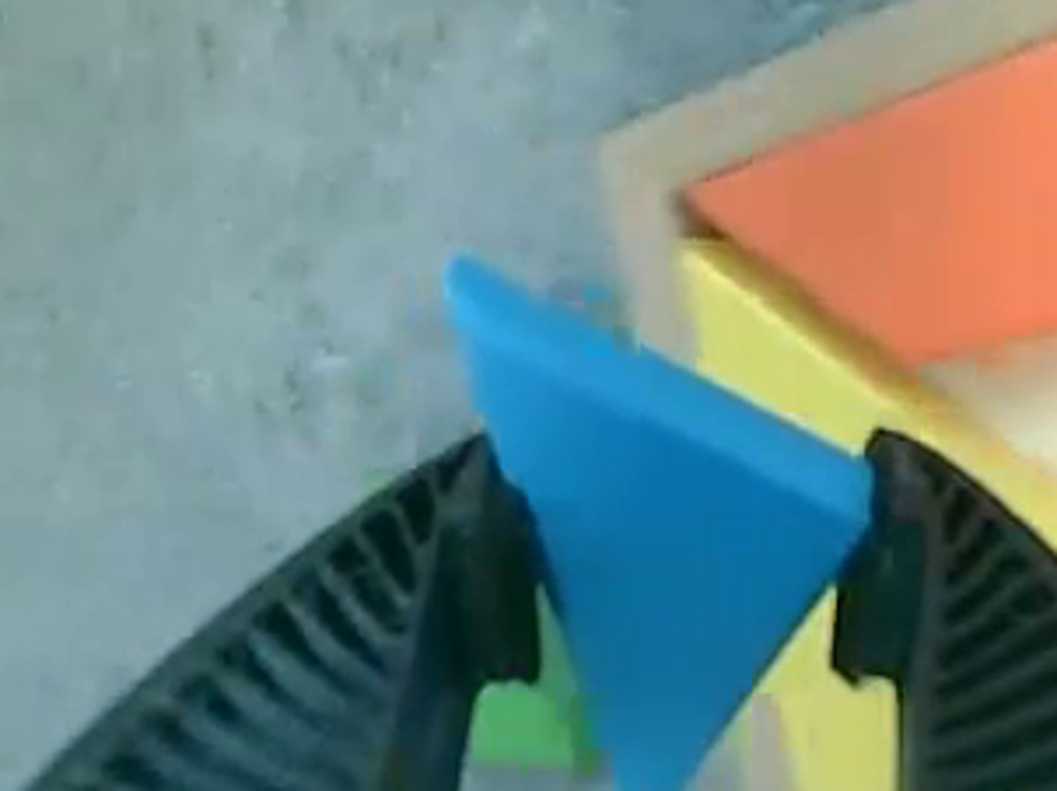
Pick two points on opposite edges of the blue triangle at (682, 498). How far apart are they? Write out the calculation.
Physical size ≈ 2.3 cm
Edges: (543, 549), (826, 446)
Apparent size = √((826 − 543)² + (549 − 446)²) = 301 px
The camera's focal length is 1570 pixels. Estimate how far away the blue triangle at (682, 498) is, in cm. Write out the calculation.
Depth = focal length × physical size / apparent size = 1570 × 2.3 / 301 = 12.0 cm
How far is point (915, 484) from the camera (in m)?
0.118
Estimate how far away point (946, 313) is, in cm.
15.1
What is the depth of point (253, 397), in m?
0.249
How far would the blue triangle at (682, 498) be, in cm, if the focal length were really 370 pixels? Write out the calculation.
Depth = focal length × physical size / apparent size = 370 × 2.3 / 301 = 2.8 cm
